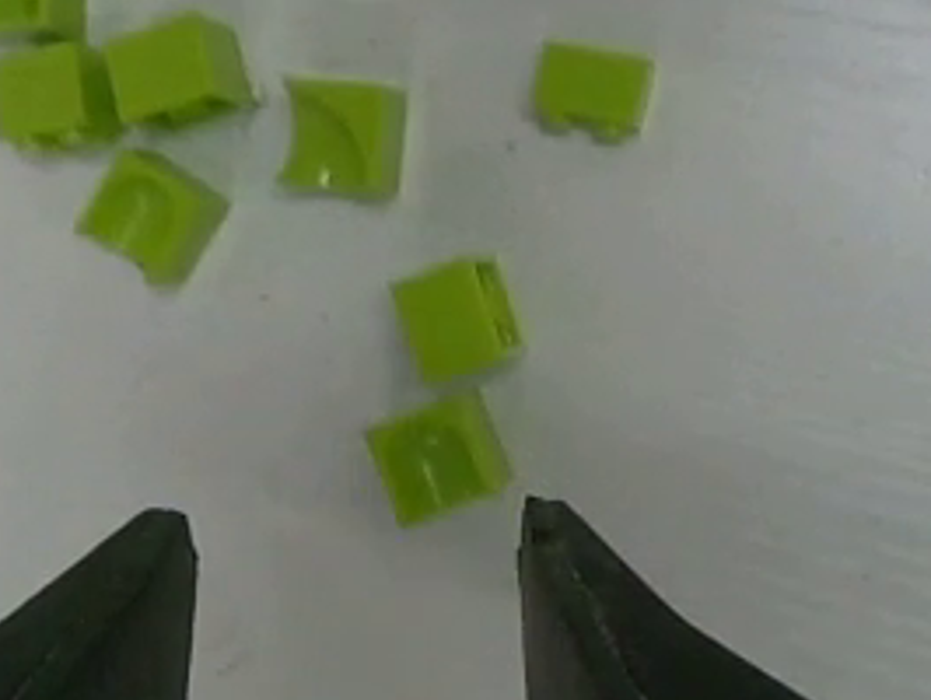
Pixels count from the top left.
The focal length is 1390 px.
From the camera's view, which side of the bright green brick near column 152, row 208 should I push, left or right, to slide it toward the short green brick near column 439, row 460?
left
From the camera's view, a person staring at the bright green brick near column 152, row 208 hears 'look at the short green brick near column 439, row 460'. Which way do they turn, left or right?
right
